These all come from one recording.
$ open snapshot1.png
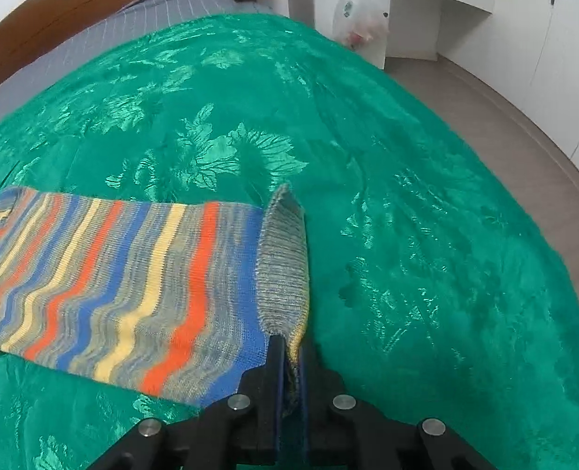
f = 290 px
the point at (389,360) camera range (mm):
105
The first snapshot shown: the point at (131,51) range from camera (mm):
511
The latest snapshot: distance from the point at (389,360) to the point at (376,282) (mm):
37
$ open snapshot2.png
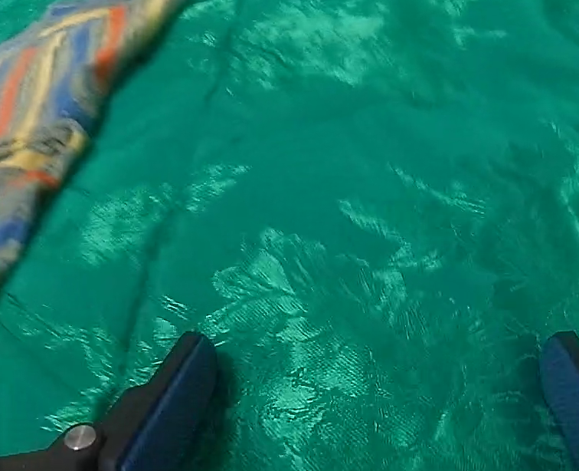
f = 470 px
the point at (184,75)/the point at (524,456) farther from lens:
point at (184,75)
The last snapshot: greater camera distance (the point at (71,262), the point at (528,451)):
point at (71,262)
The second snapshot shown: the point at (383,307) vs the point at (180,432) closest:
point at (180,432)
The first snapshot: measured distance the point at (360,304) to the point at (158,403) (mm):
101
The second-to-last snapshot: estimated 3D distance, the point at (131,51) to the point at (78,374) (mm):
713
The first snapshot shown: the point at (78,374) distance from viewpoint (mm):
106
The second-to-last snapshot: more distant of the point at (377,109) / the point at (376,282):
point at (377,109)
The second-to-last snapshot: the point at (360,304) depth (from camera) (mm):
121
